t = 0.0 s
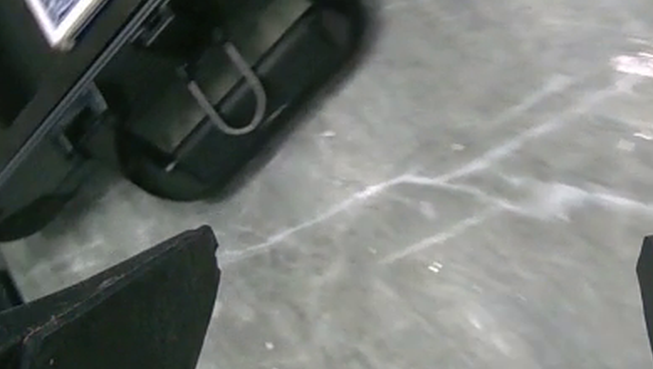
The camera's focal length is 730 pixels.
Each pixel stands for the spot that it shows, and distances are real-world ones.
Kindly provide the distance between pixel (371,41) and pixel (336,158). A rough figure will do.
0.05 m.
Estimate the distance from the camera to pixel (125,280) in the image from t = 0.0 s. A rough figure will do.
0.12 m.
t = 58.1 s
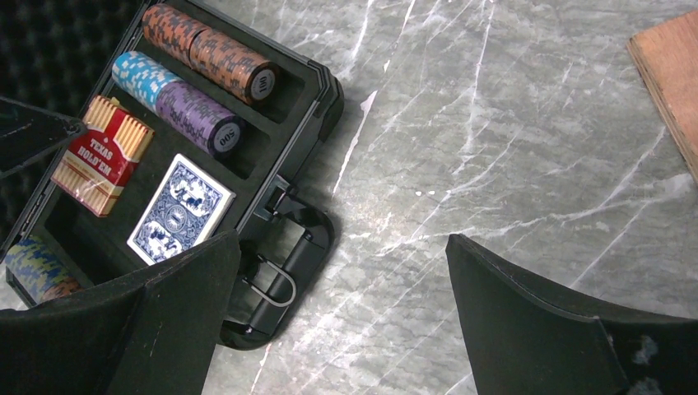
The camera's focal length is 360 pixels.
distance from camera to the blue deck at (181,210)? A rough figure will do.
0.29 m.
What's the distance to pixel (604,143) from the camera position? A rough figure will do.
0.26 m.
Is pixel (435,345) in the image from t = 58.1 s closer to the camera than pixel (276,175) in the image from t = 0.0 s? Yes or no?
Yes.
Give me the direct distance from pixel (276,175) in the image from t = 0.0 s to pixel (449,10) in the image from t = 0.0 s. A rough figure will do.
0.11 m.
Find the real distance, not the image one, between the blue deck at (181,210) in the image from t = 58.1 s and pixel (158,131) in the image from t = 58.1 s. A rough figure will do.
0.08 m.
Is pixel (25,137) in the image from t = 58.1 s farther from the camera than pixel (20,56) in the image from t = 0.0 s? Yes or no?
No.
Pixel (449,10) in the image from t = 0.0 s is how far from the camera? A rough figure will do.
0.30 m.
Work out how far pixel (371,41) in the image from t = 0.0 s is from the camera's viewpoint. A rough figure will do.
0.32 m.
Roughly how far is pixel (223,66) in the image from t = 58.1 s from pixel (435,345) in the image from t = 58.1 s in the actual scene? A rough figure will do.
0.27 m.
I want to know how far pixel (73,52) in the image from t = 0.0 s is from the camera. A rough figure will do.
0.34 m.
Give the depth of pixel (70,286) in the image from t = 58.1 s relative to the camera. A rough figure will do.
0.32 m.
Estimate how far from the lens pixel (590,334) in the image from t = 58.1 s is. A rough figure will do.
0.06 m.
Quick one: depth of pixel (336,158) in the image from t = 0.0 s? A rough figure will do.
0.32 m.
